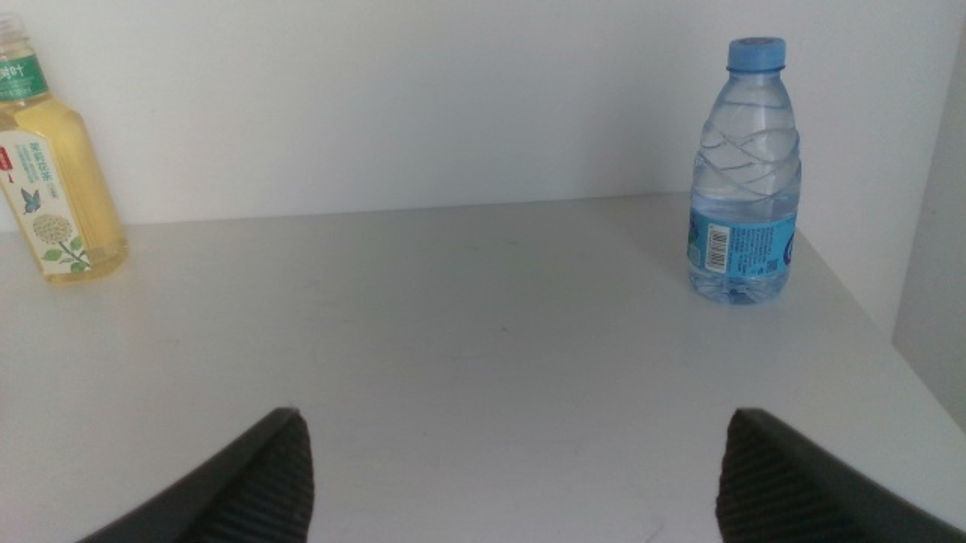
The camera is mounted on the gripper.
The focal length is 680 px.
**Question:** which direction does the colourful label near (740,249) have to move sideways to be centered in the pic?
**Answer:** Left

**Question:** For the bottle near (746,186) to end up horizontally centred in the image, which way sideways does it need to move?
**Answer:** Left

